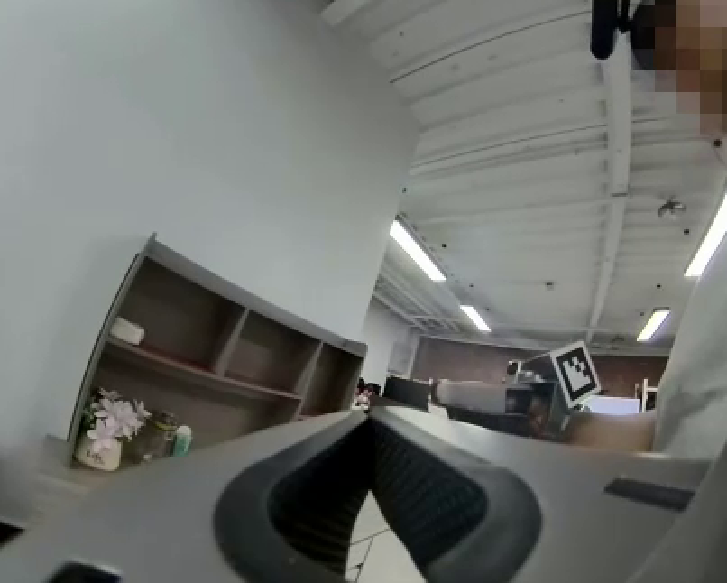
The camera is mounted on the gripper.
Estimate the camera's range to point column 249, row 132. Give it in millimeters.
about 819 millimeters

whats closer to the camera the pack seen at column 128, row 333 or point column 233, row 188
the pack seen at column 128, row 333

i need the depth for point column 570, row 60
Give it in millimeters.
about 942 millimeters

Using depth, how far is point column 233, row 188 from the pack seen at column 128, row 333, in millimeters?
about 537 millimeters

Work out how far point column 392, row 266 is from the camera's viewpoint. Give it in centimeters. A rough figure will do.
about 405 centimeters

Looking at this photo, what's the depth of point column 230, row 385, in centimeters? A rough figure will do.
about 82 centimeters

